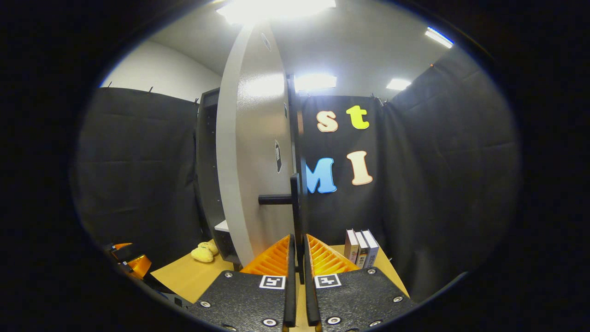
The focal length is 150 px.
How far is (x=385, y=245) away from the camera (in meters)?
0.869

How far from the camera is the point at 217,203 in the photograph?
0.551 m

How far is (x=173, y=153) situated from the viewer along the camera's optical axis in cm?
88.9

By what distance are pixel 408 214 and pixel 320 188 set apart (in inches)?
26.72

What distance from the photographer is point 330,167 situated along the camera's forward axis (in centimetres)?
107.1

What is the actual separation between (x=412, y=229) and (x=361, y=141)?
832mm

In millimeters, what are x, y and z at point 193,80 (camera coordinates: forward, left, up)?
(1240, 1321, 1295)

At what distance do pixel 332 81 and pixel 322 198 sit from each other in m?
2.304

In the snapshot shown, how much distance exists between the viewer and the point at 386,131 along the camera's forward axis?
1022 millimetres

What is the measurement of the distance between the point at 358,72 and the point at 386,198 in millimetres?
2243

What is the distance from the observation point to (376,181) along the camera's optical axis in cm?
100.3

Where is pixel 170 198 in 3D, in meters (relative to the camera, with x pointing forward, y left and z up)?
(0.854, 1.003, -0.264)

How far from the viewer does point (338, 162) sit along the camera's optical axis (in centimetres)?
106.8

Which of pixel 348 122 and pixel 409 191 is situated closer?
pixel 409 191

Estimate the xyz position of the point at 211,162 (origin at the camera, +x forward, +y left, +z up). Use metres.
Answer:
(0.551, 0.355, 0.035)

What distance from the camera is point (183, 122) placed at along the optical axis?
971 mm

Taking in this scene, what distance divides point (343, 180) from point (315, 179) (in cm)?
20.1

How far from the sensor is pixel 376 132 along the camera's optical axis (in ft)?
3.462

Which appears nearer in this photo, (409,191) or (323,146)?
(409,191)

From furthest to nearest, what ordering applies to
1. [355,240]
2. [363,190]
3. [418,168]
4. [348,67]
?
[348,67] > [363,190] > [418,168] > [355,240]

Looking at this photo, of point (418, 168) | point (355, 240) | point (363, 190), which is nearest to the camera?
point (355, 240)

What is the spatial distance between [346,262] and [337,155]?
3.444ft
